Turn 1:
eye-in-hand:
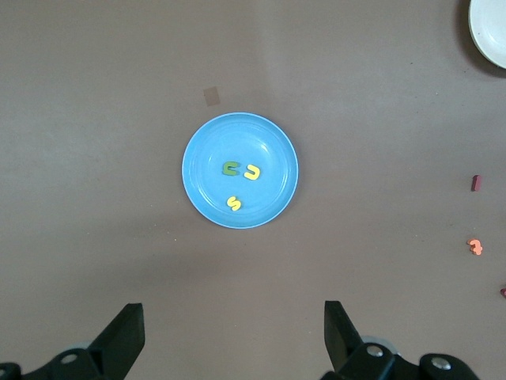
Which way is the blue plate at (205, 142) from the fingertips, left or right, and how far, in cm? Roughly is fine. left: 8
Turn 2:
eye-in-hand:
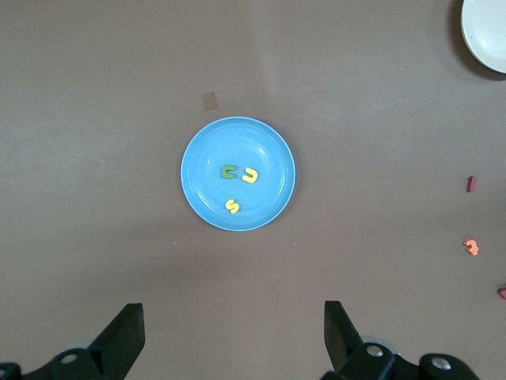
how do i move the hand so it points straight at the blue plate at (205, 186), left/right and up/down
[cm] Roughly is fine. left: 8, up: 4
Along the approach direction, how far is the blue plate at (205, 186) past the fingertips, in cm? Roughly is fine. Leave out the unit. 39
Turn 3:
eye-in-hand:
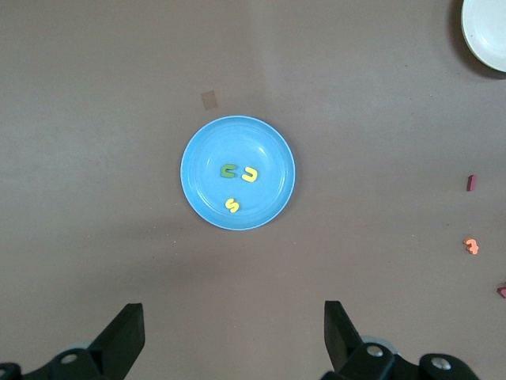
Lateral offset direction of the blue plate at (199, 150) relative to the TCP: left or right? left
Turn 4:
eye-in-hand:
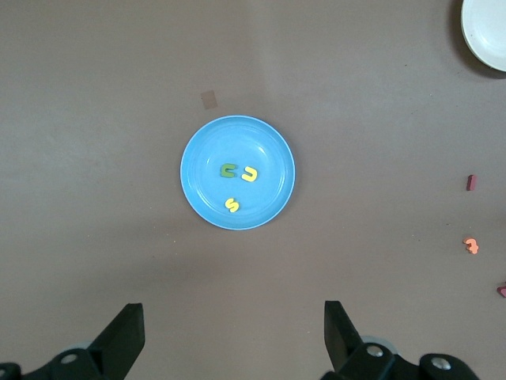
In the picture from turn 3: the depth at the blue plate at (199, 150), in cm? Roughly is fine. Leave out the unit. 54
